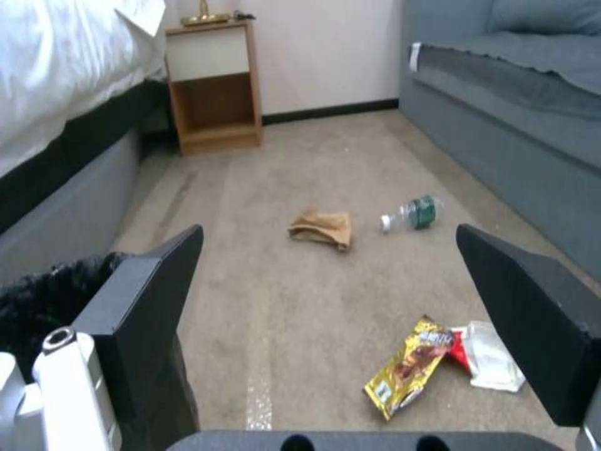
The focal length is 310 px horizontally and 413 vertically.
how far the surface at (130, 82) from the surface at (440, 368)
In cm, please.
119.8cm
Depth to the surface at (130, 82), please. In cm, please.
111.6cm
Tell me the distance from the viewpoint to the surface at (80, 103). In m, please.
0.820m
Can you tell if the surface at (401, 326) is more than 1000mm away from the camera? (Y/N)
N
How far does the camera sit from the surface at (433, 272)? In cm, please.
73.2cm
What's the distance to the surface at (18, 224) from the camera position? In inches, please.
26.0in
